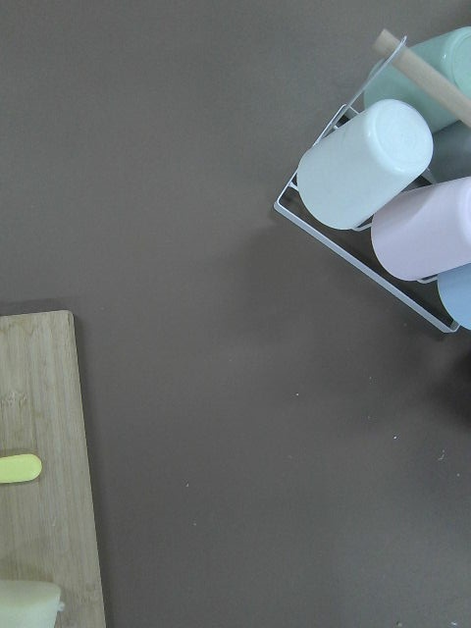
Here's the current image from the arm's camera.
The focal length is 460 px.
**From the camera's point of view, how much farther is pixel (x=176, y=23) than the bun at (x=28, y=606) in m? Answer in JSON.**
{"estimate_m": 0.112}

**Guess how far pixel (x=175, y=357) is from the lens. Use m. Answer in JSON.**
{"estimate_m": 0.429}

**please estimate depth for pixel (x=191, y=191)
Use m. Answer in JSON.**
{"estimate_m": 0.444}

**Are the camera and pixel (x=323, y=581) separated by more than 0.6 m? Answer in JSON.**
{"estimate": false}

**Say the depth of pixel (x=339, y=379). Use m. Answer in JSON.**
{"estimate_m": 0.456}

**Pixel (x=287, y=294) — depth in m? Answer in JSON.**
{"estimate_m": 0.453}

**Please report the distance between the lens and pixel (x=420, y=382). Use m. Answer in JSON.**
{"estimate_m": 0.471}

